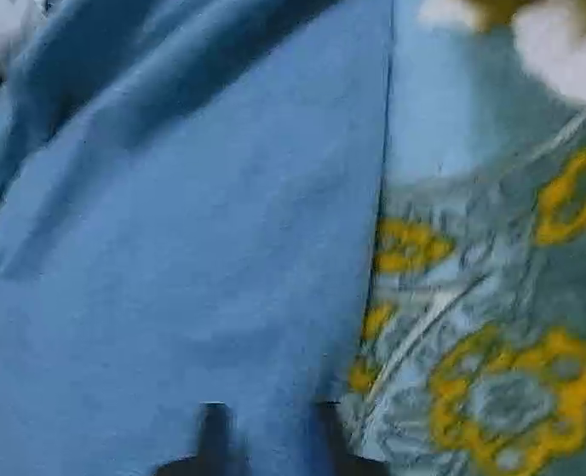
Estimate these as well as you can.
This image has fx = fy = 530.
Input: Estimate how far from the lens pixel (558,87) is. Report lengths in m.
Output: Somewhere near 0.124m.
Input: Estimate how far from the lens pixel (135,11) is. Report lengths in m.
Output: Somewhere near 0.285m.
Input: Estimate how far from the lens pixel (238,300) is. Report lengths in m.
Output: Somewhere near 0.158m.
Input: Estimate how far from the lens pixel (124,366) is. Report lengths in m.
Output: Somewhere near 0.177m.
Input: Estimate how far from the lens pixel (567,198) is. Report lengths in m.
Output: Somewhere near 0.111m.
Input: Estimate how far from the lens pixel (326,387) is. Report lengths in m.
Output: Somewhere near 0.126m.
